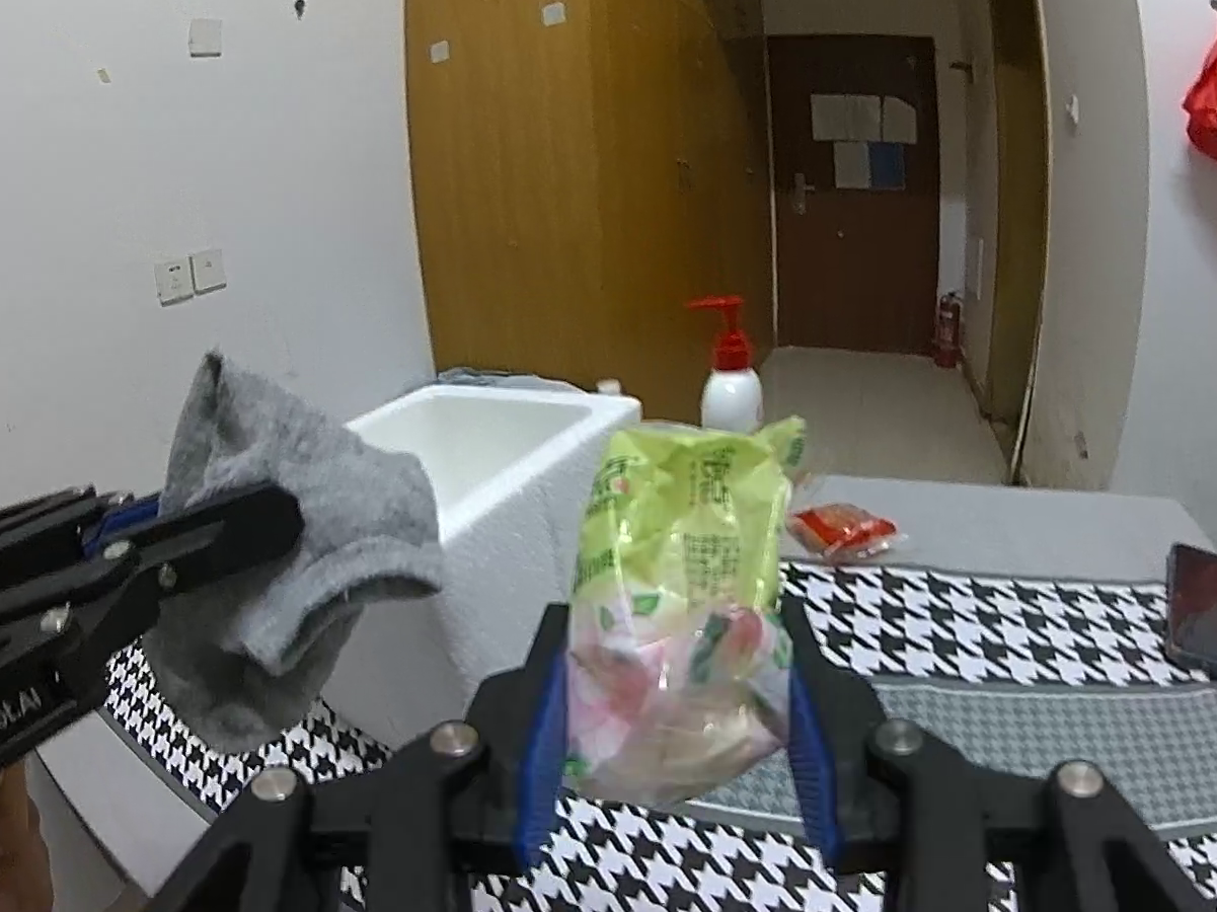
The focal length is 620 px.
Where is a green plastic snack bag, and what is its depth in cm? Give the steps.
Pixel: (679, 583)
Edge pixels: (571, 606), (779, 616)
Span in pixels = sqrt((779 - 571)**2 + (616 - 606)**2) = 208 px
True span ~ 3.5 cm
Distance = focal length * true span / span in pixels = 620 * 3.5 / 208 = 10.4 cm
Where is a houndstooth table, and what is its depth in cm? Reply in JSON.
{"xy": [1070, 722], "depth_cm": 29.1}
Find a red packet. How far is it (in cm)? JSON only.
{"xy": [841, 532], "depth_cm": 47.1}
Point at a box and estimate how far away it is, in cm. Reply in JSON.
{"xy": [512, 481], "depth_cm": 25.9}
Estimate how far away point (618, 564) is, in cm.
10.4
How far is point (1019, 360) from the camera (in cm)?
248.6
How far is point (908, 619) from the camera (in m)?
0.400
